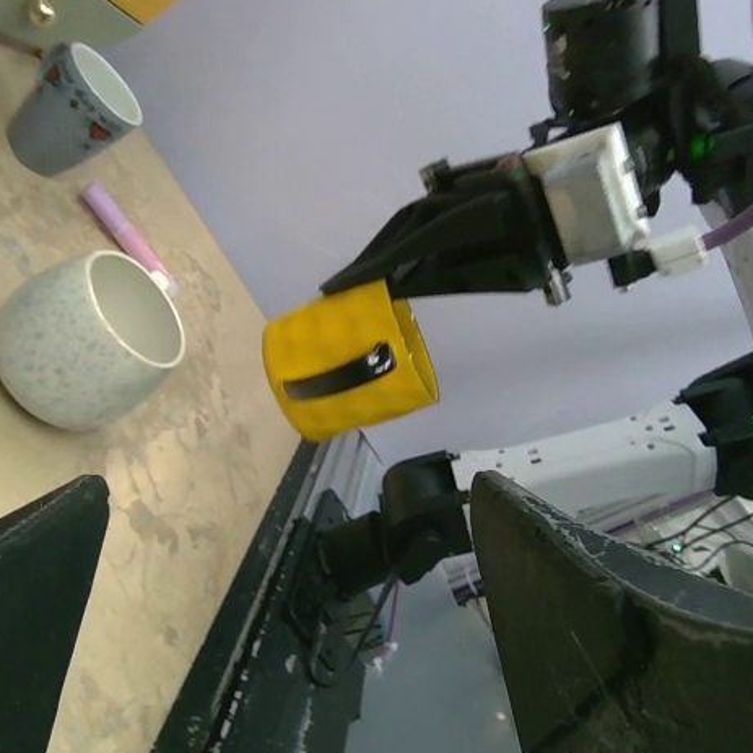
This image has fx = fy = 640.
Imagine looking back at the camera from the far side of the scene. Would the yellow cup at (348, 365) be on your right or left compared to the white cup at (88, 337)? left
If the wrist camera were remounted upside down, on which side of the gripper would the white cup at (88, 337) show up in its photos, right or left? right
